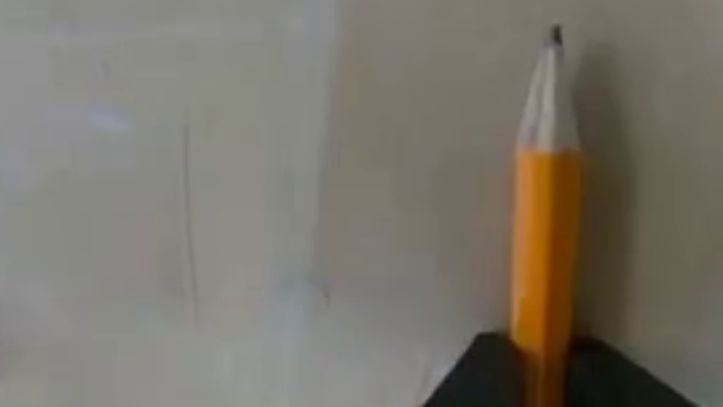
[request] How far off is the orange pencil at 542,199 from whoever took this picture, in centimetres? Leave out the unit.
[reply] 9.5
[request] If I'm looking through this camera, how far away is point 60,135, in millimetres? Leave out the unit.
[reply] 117
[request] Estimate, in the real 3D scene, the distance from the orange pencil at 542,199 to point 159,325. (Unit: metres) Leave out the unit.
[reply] 0.056
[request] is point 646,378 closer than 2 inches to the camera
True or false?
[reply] false
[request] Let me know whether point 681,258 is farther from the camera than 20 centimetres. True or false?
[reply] false
